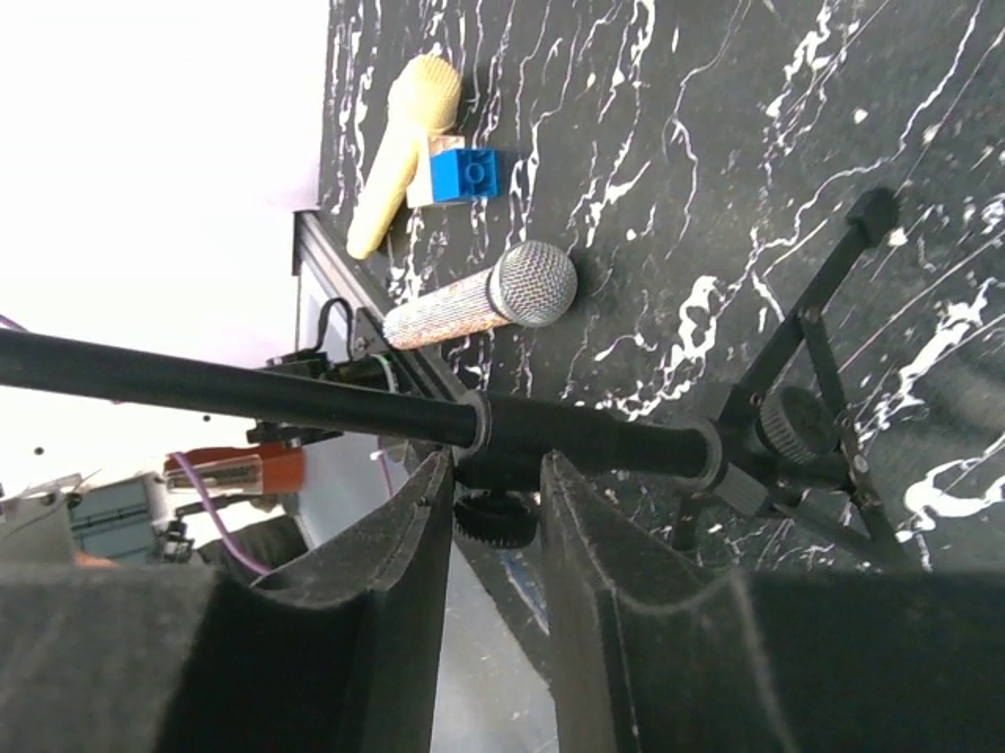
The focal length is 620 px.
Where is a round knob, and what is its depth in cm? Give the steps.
Location: (796, 424)
Endpoints: (778, 389), (813, 458)
Span in the image = √((813 - 778)² + (458 - 389)²) = 77 px
Real span ≈ 2.1 cm
Depth = focal length × real span / span in the image = 620 × 2.1 / 77 = 16.9 cm
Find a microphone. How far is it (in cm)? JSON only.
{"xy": [424, 94], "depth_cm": 42.6}
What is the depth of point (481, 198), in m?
0.448
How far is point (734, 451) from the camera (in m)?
0.175
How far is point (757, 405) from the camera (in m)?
0.179
